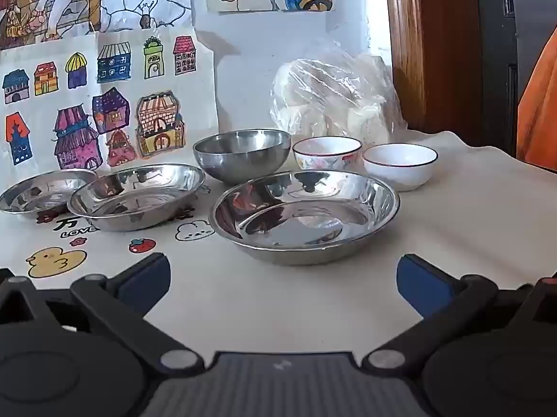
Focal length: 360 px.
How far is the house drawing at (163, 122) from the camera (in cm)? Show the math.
Real span ≈ 7.7 cm
Edges: (136, 128), (182, 118)
Span in the image = √((182 − 136)² + (128 − 118)²) = 47 px
Depth = focal length × real span ÷ span in the image = 360 × 7.7 ÷ 47 = 59.0 cm
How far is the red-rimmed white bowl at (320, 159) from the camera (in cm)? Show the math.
Real span ≈ 7.9 cm
Edges: (293, 153), (359, 153)
Span in the image = 359 − 293 = 66 px
Depth = focal length × real span ÷ span in the image = 360 × 7.9 ÷ 66 = 43.1 cm
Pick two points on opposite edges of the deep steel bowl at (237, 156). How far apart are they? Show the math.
Real span ≈ 11.2 cm
Edges: (200, 165), (290, 144)
Span in the image = √((290 − 200)² + (165 − 144)²) = 92 px
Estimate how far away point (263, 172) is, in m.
0.420
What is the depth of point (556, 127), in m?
0.557
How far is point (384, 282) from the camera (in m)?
0.233
